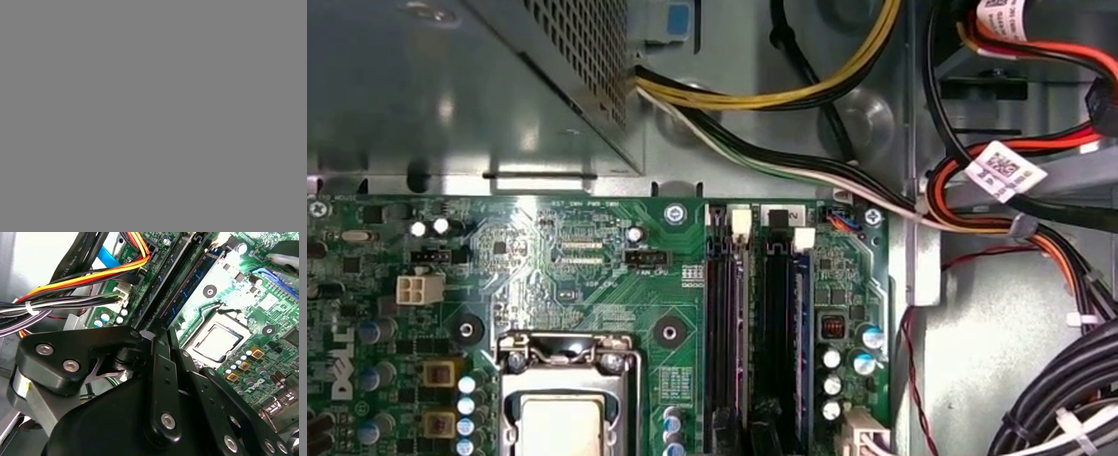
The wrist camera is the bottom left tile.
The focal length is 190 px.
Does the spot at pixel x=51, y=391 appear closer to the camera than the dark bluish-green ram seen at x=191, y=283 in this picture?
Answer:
Yes
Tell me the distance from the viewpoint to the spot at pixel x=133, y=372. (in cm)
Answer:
The camera is 11.2 centimeters from the spot at pixel x=133, y=372.
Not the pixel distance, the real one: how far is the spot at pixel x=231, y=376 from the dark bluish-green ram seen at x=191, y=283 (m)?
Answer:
Close to 0.115 meters.
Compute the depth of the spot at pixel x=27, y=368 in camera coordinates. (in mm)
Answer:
71 millimeters from the camera.
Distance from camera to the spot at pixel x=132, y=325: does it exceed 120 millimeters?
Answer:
Yes
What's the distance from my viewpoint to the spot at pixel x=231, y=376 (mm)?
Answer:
I'd estimate 205 millimeters.
